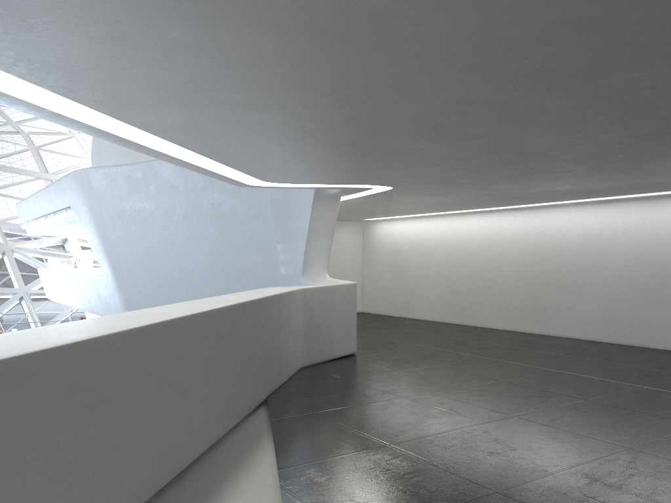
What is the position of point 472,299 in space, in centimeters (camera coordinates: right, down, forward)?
(465, 163, 1967)

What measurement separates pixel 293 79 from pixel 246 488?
413cm

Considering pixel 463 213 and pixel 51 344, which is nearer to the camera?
pixel 51 344

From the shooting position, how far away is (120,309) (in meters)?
21.9

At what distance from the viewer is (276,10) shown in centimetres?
361

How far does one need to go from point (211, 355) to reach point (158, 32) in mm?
4283

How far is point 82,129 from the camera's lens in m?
6.55

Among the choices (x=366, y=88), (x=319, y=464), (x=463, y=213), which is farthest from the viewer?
(x=463, y=213)

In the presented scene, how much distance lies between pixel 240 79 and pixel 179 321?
8.96 feet

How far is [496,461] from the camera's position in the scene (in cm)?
658

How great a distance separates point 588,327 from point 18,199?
46238mm

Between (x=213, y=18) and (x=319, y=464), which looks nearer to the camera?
(x=213, y=18)

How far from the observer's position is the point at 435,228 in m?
21.1

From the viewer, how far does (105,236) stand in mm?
21897

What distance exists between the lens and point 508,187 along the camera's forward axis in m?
12.9

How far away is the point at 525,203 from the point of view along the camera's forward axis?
53.9 ft

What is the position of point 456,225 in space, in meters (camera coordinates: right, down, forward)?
(4.23, -0.90, 20.31)

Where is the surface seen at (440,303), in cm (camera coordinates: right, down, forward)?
(376, 188, 2093)

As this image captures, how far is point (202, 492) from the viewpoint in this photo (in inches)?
234

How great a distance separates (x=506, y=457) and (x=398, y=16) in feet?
16.9

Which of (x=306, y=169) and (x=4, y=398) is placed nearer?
(x=4, y=398)

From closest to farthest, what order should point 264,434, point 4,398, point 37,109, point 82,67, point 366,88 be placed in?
point 4,398
point 82,67
point 366,88
point 37,109
point 264,434

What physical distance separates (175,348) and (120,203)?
16.7 meters
